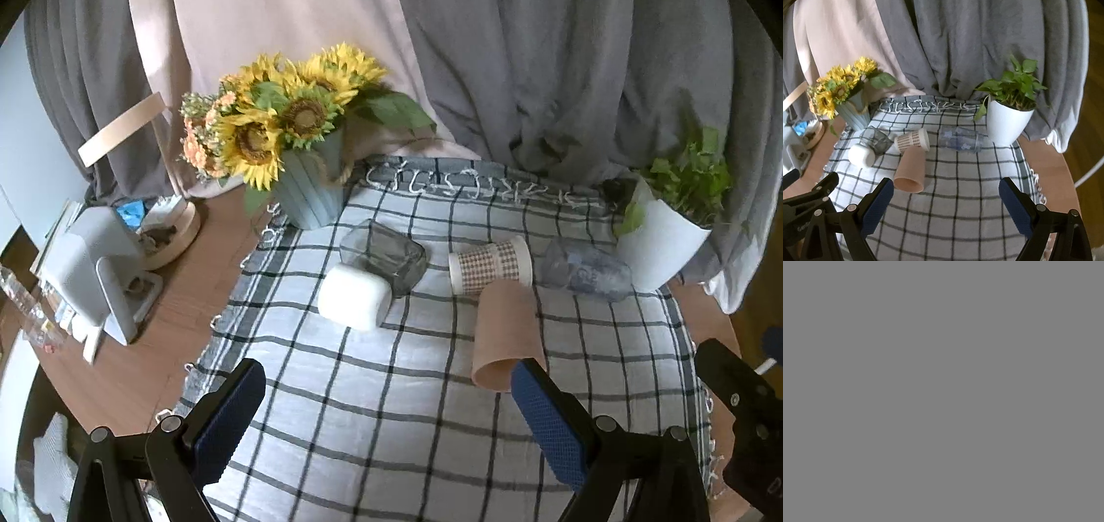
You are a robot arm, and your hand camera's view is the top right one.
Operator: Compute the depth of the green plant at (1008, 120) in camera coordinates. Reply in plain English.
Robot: The estimated depth of the green plant at (1008, 120) from the camera is 33.5 cm.
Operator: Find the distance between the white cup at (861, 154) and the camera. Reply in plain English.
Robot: In camera coordinates, the white cup at (861, 154) has a depth of 33.5 cm.
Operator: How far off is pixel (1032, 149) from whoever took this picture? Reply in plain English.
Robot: In camera coordinates, pixel (1032, 149) has a depth of 40.3 cm.
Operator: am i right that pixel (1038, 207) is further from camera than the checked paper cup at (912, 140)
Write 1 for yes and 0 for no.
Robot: 0
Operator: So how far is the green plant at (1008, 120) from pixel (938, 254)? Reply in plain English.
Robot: The segment joining the green plant at (1008, 120) and pixel (938, 254) has a length of 36.6 cm.
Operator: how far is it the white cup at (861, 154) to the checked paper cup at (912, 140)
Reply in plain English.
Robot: A string stretched from the white cup at (861, 154) to the checked paper cup at (912, 140) would measure 15.6 cm.
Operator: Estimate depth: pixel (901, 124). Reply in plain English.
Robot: The z-distance from the camera to pixel (901, 124) is 50.5 cm.
